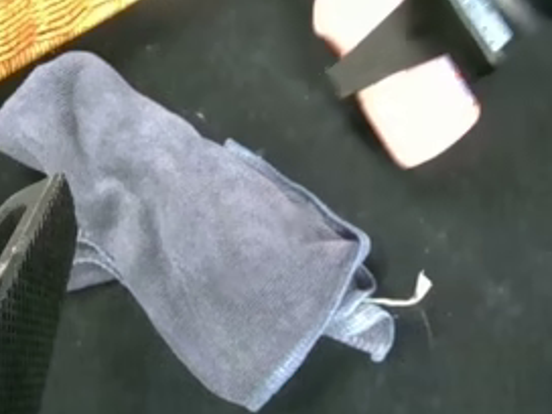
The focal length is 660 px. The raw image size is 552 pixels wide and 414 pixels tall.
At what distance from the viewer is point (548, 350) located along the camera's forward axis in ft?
1.04

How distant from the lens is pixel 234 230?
10.37 inches

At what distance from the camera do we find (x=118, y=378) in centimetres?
27.5

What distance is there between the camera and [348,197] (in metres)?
0.33

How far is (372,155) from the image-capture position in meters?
0.35

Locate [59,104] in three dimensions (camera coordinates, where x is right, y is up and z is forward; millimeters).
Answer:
(-92, 43, 276)

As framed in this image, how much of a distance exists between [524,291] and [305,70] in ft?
0.54

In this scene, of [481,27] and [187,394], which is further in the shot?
[187,394]

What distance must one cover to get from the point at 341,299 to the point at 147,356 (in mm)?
90

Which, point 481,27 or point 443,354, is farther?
point 443,354

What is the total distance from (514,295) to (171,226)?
0.577 feet

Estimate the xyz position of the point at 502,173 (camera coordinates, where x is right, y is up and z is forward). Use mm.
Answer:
(122, 18, 357)

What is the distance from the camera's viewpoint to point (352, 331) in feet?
0.88

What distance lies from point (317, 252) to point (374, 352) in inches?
2.43

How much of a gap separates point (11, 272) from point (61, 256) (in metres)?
0.02

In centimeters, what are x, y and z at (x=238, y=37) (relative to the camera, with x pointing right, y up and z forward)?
(-2.1, 9.4, 36.4)

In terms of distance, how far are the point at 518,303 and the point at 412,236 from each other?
6.1 centimetres

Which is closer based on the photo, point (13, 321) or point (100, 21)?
point (13, 321)

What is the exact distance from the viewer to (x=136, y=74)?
13.39 inches

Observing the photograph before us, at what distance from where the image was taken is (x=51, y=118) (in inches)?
10.72

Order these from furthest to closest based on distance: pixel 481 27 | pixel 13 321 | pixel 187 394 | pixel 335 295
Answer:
1. pixel 187 394
2. pixel 335 295
3. pixel 481 27
4. pixel 13 321

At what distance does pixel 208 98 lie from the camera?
0.34 m

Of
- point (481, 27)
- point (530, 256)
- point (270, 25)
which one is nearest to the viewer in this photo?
point (481, 27)
